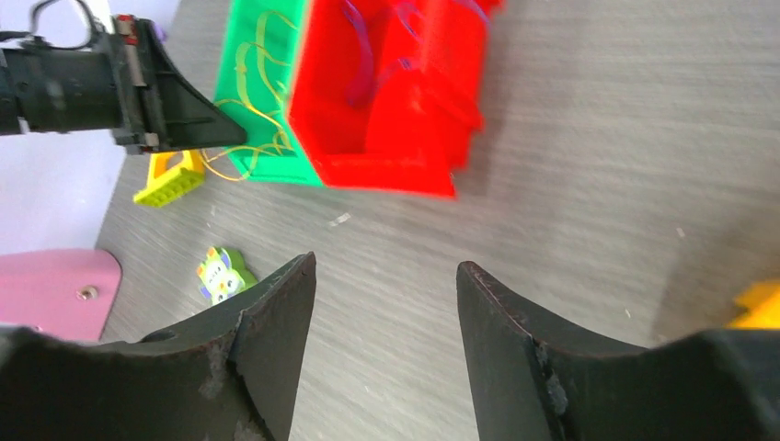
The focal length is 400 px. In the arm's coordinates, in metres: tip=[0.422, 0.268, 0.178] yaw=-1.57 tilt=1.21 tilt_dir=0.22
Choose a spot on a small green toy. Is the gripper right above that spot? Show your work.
Small green toy: at (225, 276)
Spot straight below the gripper: (499, 296)
Offset right in the picture ~ -0.270 m
Offset up in the picture ~ 0.029 m
Picture right, in the arm's axes = (cos(yaw), sin(yaw)) = (cos(-1.57), sin(-1.57)) = (0.001, -1.000)
Picture up, in the arm's axes = (-sin(yaw), cos(yaw)) = (1.000, 0.001)
Move = offset right * picture right + offset up * picture up = -0.270 * (0.001, -1.000) + 0.029 * (1.000, 0.001) = (0.029, 0.270) m
Target = tip + move = (0.422, 0.268) + (0.029, 0.270) = (0.451, 0.538) m
Distance to move = sqrt(0.029**2 + 0.270**2) = 0.272 m
Lined up (within 0.02 m)? 0.272 >= 0.02, so no
